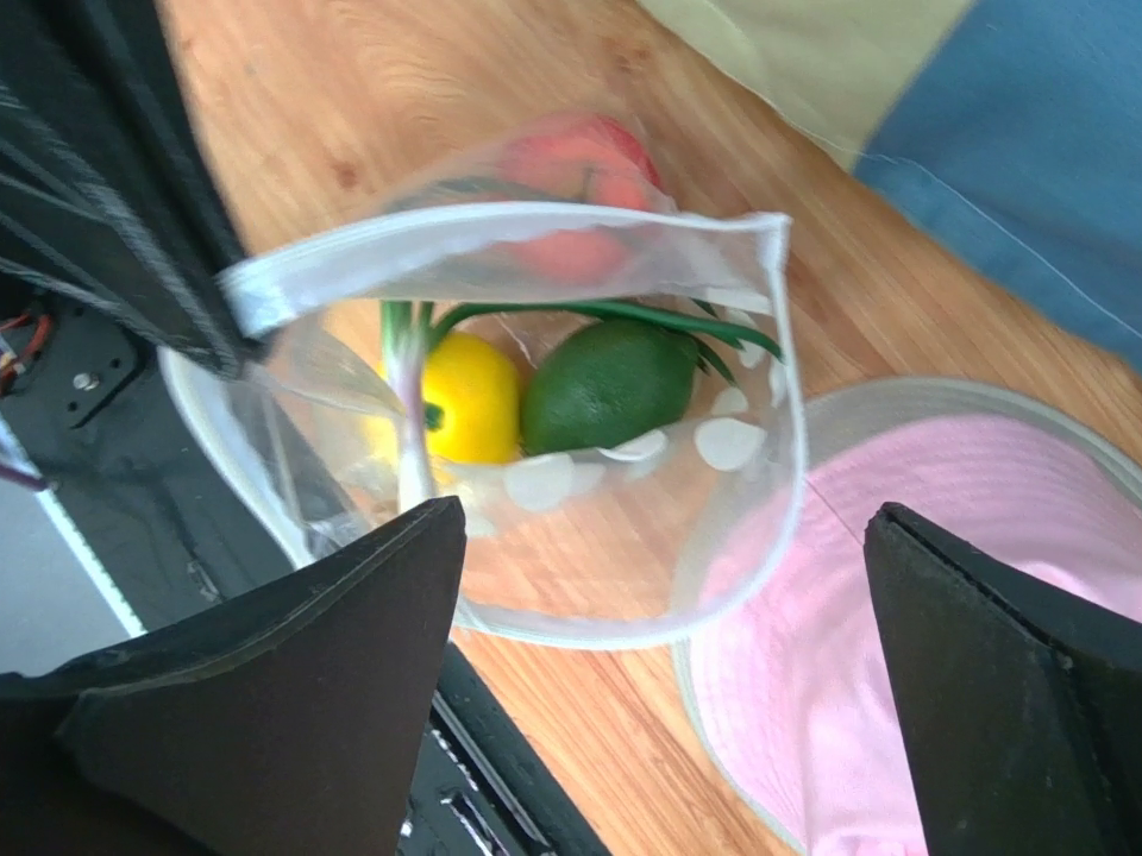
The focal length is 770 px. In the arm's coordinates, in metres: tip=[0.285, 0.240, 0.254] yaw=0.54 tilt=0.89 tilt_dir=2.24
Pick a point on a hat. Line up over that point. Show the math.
Hat: pixel (949, 447)
Going straight down, the gripper lands at: (745, 457)
Gap right in the image: about 0.085 m
Gap up in the image: about 0.007 m
Image right, in the arm's axes = (cos(yaw), sin(yaw)) = (cos(0.54), sin(0.54)) = (0.858, 0.514)
Image up, in the arm's axes = (-sin(yaw), cos(yaw)) = (-0.514, 0.858)
Move = gap right * image right + gap up * image up = 0.085 * (0.858, 0.514) + 0.007 * (-0.514, 0.858) = (0.069, 0.050) m
Goal = tip + move = (0.285, 0.240) + (0.069, 0.050) = (0.354, 0.290) m
Distance to move = sqrt(0.069^2 + 0.050^2) = 0.085 m
Already lined up (within 0.02 m)? 0.085 >= 0.02, so no
